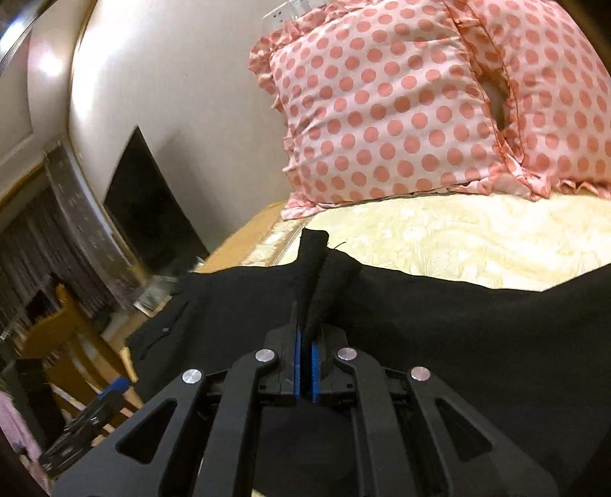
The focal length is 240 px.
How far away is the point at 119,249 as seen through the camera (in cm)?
228.8

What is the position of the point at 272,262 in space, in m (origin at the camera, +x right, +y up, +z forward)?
(-0.053, -0.022, 0.394)

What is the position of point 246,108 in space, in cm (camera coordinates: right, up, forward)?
(-16.4, 40.2, 57.5)

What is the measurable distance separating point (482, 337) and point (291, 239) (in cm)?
35.2

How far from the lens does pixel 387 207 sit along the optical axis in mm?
375

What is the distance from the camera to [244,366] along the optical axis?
7.0cm

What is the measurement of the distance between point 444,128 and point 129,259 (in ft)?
10.077

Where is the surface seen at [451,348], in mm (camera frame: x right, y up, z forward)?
(110, -74, 139)

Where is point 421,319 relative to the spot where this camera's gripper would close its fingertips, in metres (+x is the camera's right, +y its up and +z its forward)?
(0.092, -0.019, 0.035)

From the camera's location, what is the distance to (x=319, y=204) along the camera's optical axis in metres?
0.498

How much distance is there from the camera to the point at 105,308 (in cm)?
224.3

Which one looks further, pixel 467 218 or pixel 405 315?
pixel 467 218

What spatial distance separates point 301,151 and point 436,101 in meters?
0.281

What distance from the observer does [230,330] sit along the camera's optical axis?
0.268 m

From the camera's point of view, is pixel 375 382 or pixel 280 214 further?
pixel 280 214

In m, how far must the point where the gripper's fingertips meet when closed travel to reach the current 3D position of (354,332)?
0.059

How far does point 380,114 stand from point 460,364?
370mm

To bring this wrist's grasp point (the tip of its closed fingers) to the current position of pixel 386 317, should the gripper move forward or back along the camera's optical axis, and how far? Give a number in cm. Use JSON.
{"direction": "forward", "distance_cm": 4.9}

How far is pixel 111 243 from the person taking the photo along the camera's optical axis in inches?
88.51

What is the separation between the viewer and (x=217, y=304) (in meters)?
0.324

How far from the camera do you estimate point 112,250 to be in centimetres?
225.6

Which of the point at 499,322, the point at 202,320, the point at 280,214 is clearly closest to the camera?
the point at 499,322

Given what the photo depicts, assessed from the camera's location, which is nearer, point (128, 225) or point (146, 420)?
point (146, 420)

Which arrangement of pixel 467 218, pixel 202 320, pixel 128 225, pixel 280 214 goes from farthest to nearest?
pixel 128 225 → pixel 280 214 → pixel 202 320 → pixel 467 218

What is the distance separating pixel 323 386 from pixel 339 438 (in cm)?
10.6

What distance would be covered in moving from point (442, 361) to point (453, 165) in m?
0.301

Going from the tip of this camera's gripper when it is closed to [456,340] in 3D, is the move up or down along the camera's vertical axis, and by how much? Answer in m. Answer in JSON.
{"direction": "down", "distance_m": 0.033}
